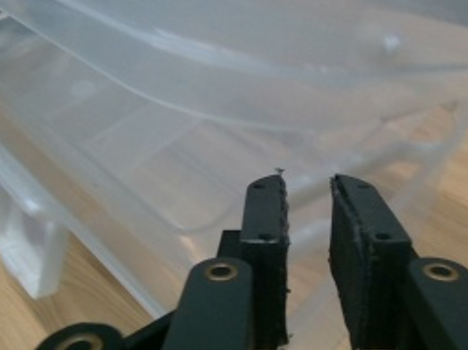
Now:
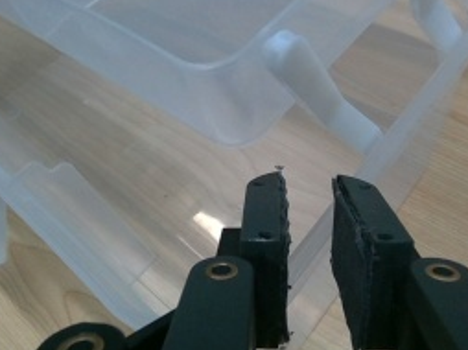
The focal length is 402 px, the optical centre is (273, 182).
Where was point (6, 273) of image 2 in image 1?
[43, 306]
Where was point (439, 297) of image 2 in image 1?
on the gripper
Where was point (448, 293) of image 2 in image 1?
on the gripper
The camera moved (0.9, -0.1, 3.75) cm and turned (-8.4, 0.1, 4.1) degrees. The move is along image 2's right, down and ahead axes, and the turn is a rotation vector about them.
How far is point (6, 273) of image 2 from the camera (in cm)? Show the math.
In image 1: (43, 306)
Lens distortion: small
With the camera's turn undone = (43, 306) rotated by (8.4, -0.1, -4.1) degrees = (57, 259)
Disparity in x = 57 - 6 = 51 px
Pixels from centre = 57 - 273 = -216 px
Depth = (focal length * move right - pixels from centre * move ahead) / disparity = (402 * 0.9 - (-216) * 3.75) / 51 = (361.8 - (-810)) / 51 = 1171.8 / 51 = 23.0 cm
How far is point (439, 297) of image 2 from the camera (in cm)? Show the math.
In image 1: it moves with the camera, so can't triangulate
Estimated depth ~ 6.3 cm
